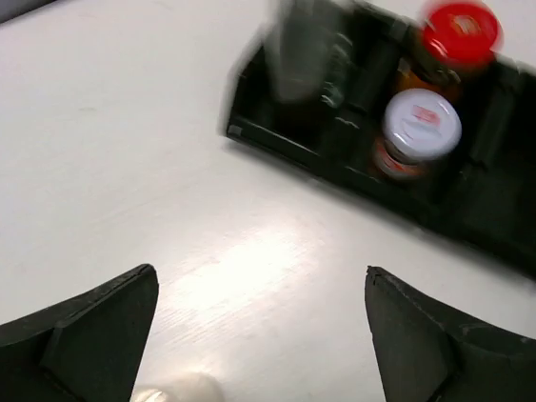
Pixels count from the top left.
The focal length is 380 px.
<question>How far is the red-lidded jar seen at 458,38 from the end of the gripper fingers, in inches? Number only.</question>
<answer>11.1</answer>
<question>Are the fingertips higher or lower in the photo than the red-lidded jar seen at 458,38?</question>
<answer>lower</answer>
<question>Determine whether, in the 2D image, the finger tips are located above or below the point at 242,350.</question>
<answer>above</answer>
